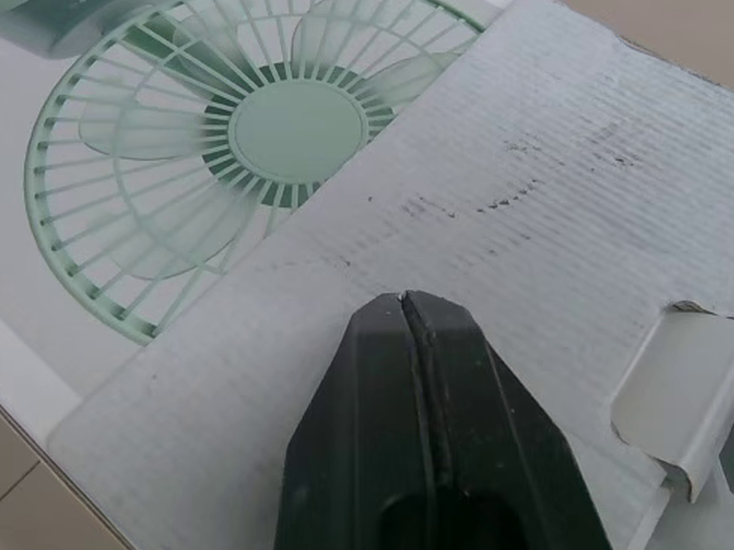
Input: Ranking the surface at x=537, y=98 and the surface at x=187, y=274 by distance from the camera, which comes out farther?
Output: The surface at x=537, y=98
Input: Ranking the surface at x=6, y=15 and the surface at x=87, y=221 by distance from the camera, which comes out farther?
Output: The surface at x=6, y=15
Input: distance from camera to the surface at x=208, y=260?
Output: About 10.9 centimetres
Input: Give me the range from the camera to the surface at x=618, y=220.
Output: About 11.4 centimetres
Input: Give me the depth of the surface at x=197, y=365.
Output: About 9.8 centimetres
